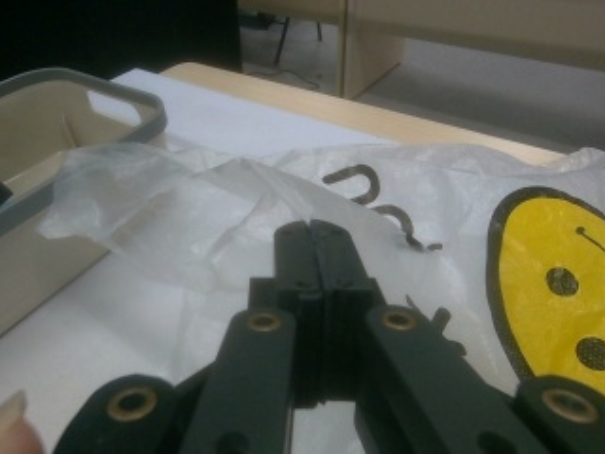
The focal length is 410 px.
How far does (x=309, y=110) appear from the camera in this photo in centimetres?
53.7

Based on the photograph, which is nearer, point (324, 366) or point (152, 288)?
point (324, 366)

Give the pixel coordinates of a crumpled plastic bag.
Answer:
(231,207)

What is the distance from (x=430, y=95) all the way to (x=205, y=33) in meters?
1.14

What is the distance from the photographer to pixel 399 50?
2172 mm

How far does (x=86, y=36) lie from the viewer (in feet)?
3.30

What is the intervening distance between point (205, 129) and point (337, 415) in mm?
351

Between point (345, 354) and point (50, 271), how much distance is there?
0.28 m

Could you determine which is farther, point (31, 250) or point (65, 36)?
point (65, 36)

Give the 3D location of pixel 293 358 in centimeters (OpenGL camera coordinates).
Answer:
(-0.1, -2.0, -6.3)

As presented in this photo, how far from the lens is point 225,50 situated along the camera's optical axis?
1455mm

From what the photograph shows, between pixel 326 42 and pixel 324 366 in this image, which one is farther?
pixel 326 42

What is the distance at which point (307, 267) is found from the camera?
87mm

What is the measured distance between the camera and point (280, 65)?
2.18 m

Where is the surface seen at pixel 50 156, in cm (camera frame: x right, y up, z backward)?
(-27.7, 7.8, -43.1)

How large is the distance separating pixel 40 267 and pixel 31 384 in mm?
78

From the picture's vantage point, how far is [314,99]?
56.0 centimetres

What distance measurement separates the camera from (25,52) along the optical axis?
90.1cm
